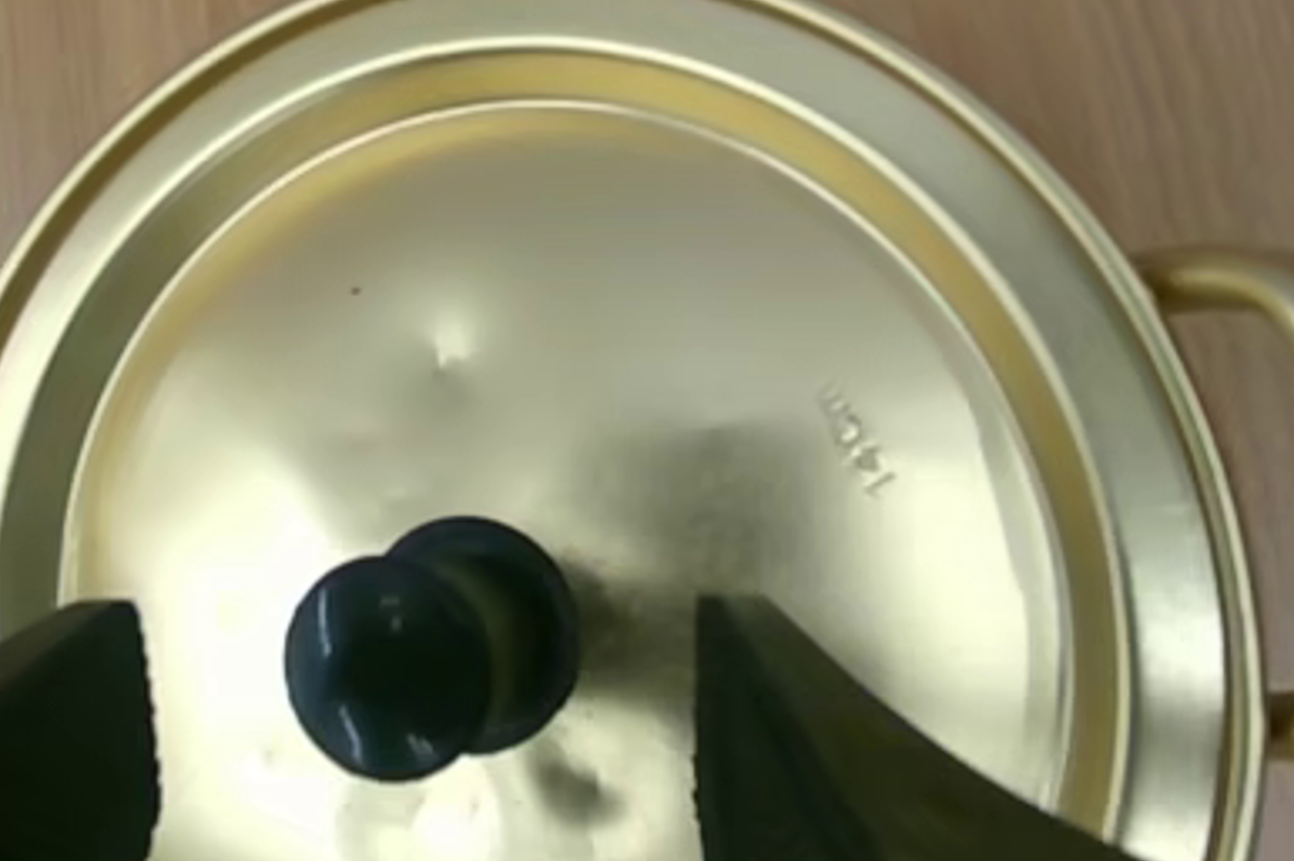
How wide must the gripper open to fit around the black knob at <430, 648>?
22 mm.
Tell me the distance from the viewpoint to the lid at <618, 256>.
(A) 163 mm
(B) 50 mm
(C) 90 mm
A
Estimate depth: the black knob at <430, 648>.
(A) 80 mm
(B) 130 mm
B
